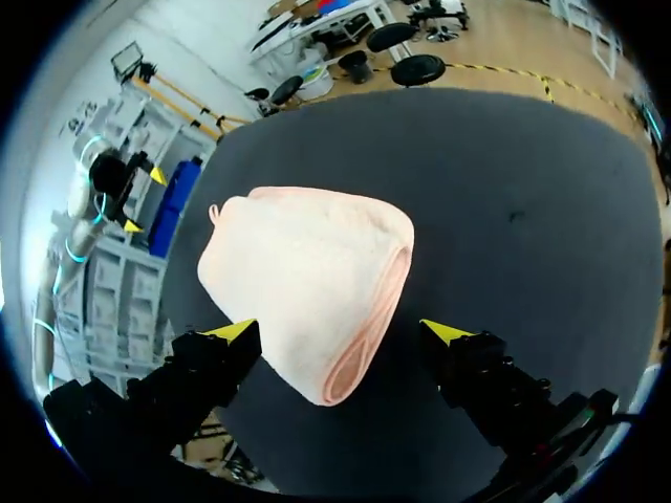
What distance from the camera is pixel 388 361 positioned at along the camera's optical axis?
185mm

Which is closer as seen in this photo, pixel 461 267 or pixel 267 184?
pixel 461 267

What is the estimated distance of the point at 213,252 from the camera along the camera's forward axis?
35.8cm

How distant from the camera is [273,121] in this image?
498mm

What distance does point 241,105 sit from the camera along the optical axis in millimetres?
1829

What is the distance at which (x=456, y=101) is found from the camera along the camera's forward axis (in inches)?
8.79

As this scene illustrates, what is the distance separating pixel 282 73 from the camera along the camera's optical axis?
1926 millimetres

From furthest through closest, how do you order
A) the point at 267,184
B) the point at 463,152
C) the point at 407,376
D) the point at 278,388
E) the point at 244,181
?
the point at 244,181 > the point at 267,184 > the point at 278,388 > the point at 463,152 > the point at 407,376

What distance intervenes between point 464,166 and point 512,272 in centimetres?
12.2

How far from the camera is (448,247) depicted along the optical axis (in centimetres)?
18.8

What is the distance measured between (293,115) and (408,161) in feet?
1.15

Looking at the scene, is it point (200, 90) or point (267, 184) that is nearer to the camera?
point (267, 184)

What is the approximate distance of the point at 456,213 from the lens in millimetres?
192

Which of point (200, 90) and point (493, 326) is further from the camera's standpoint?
point (200, 90)

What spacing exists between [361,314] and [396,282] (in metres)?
0.04

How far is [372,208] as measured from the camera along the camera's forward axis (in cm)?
23.8

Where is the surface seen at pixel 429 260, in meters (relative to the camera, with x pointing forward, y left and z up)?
(0.195, -0.082, -0.010)

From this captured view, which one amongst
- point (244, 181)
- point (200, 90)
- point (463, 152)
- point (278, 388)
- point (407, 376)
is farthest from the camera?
point (200, 90)

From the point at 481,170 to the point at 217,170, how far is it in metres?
0.74

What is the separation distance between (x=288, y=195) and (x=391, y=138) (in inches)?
6.76

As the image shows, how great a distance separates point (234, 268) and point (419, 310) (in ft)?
0.88

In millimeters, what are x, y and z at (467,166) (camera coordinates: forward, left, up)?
(197, -135, 90)

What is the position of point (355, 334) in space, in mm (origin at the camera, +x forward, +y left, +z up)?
(184, -13, -75)
